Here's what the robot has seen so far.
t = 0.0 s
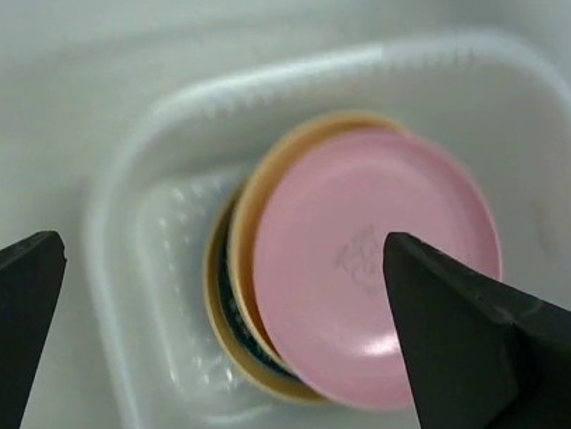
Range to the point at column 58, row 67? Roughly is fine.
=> 41 cm
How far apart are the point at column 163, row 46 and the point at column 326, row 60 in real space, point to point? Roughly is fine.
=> 17 cm
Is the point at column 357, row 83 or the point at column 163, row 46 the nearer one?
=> The point at column 357, row 83
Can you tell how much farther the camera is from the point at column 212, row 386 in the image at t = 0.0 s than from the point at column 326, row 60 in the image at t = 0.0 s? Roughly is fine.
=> 12 cm
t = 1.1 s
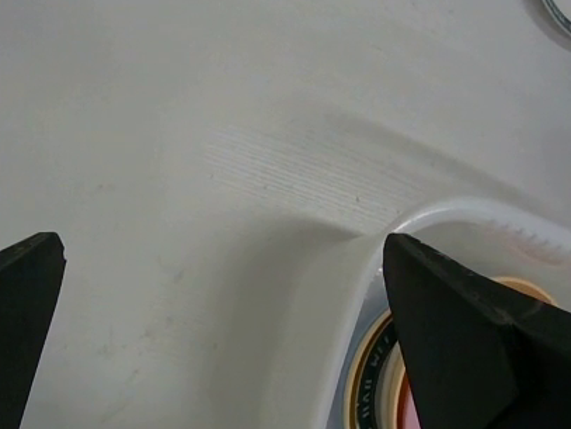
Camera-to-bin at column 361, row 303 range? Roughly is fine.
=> 34 cm
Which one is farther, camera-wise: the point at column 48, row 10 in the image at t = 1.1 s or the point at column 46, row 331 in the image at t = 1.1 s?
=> The point at column 48, row 10 in the image at t = 1.1 s
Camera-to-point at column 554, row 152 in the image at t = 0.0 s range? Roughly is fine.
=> 41 cm
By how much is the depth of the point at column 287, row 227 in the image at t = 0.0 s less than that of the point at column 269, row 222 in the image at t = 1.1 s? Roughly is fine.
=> 7 cm
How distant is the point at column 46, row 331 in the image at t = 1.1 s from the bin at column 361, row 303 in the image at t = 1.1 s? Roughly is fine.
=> 24 cm
